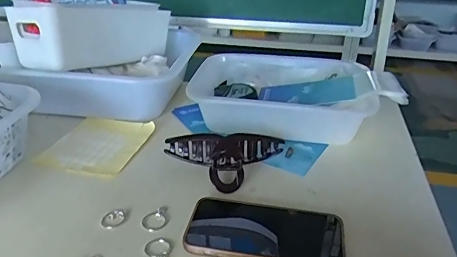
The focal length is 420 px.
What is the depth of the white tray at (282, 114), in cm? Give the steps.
Edges: (186, 87), (379, 106)
Real span ≈ 28.6 cm
Span in the image = √((379 − 186)² + (106 − 87)²) = 194 px
Distance = focal length × real span ÷ span in the image = 420 × 28.6 ÷ 194 = 61.9 cm
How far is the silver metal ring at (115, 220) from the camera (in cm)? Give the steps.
Edges: (100, 224), (125, 214)
Real span ≈ 2.7 cm
Span in the image = √((125 − 100)² + (224 − 214)²) = 27 px
Distance = focal length × real span ÷ span in the image = 420 × 2.7 ÷ 27 = 42.0 cm
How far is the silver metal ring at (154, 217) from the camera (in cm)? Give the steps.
Edges: (141, 223), (167, 209)
Real span ≈ 3.0 cm
Span in the image = √((167 − 141)² + (223 − 209)²) = 30 px
Distance = focal length × real span ÷ span in the image = 420 × 3.0 ÷ 30 = 42.0 cm
